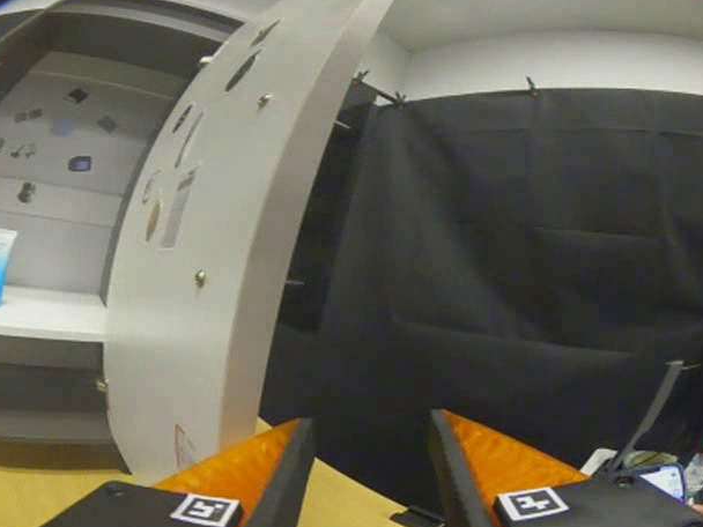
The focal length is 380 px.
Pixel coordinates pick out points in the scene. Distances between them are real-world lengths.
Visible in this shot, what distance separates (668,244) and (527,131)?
47.8 centimetres

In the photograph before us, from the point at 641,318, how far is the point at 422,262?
546 millimetres

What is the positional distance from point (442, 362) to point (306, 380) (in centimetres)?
43.2

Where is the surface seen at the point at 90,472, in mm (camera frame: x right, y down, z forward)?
(-394, 340, 375)

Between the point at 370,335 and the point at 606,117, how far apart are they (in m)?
0.91

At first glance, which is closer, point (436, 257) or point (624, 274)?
point (624, 274)

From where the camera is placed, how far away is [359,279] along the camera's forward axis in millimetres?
1057

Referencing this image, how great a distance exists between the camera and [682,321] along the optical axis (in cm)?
55.8

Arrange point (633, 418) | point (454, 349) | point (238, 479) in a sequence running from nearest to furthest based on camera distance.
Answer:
point (238, 479) < point (633, 418) < point (454, 349)

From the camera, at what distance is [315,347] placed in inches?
42.73

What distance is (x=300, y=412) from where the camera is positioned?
3.455 ft

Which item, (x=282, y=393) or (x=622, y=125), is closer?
(x=622, y=125)

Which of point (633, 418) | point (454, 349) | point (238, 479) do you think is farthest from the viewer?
point (454, 349)

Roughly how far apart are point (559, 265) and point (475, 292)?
0.688 ft

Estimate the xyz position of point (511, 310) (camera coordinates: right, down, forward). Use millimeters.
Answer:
(363, 117, 800)

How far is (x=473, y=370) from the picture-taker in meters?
0.80

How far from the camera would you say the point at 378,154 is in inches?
43.33

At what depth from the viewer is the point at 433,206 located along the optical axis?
0.98 metres

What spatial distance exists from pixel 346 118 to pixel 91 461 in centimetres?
120.7

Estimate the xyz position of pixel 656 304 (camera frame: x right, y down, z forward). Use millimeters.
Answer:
(637, 84, 603)

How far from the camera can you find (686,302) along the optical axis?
1.843 ft

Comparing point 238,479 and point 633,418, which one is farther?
point 633,418

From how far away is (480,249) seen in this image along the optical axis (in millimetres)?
879
